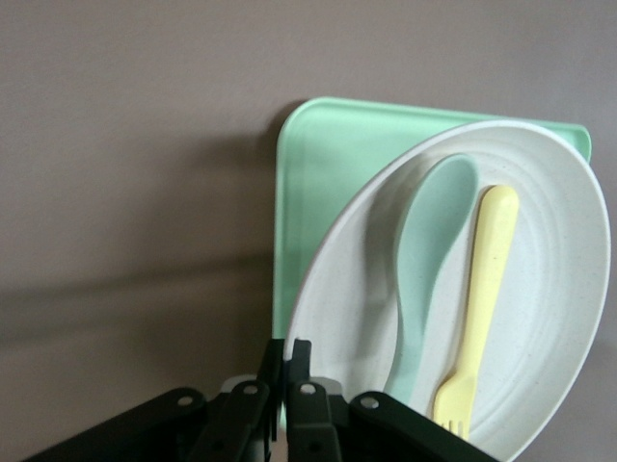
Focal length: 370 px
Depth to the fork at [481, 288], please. Around 0.172 meters
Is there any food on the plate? No, there's no food
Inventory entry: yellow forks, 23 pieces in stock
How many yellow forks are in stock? 23 pieces
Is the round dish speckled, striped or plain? Speckled
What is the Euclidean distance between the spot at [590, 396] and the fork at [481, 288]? Around 0.454 meters
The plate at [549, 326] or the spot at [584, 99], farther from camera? The spot at [584, 99]
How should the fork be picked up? Grip it by the handle
